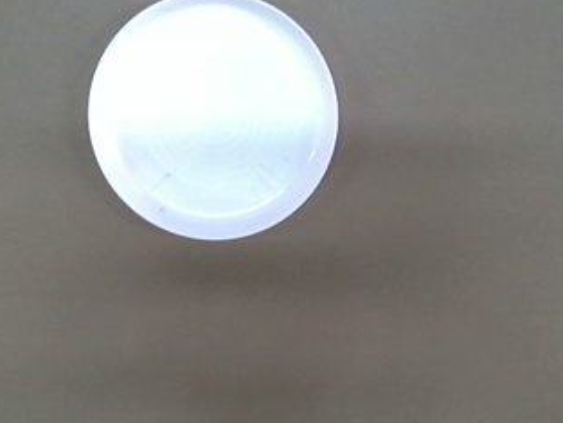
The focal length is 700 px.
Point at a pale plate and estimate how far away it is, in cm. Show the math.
Location: (214, 116)
Opposite edges: (89, 116), (339, 116)
Apparent span = 339 − 89 = 250 px
True span ≈ 18.7 cm
Distance = focal length × true span ÷ apparent span = 700 × 18.7 ÷ 250 = 52.4 cm
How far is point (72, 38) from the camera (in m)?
0.519
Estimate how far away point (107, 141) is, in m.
0.529
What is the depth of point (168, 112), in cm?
52.7
